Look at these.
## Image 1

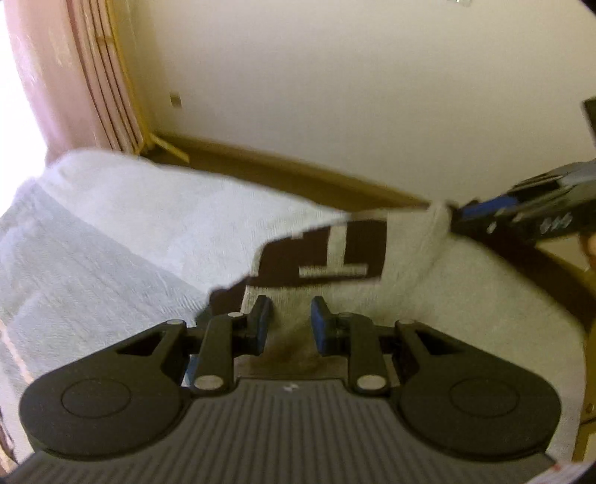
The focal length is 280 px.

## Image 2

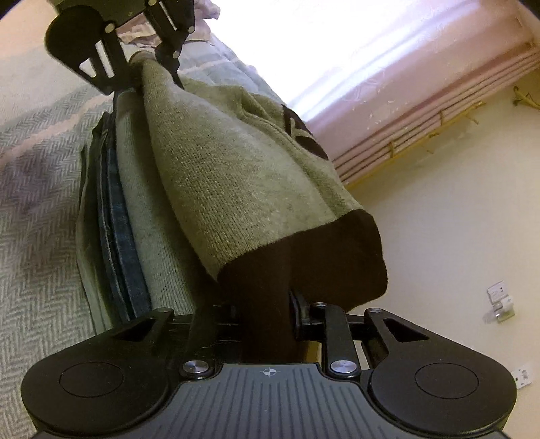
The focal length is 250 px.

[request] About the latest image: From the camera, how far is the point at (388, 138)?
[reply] approximately 185.0 centimetres
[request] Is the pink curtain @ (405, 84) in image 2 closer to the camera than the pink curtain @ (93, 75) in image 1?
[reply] no
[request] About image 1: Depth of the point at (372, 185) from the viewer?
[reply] approximately 153.3 centimetres
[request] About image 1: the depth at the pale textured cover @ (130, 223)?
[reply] approximately 46.1 centimetres
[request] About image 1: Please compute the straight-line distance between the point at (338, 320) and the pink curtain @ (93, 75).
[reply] approximately 182.4 centimetres
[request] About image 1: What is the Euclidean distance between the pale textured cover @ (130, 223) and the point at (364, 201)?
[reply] approximately 126.2 centimetres
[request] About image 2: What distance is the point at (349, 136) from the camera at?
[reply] approximately 192.7 centimetres
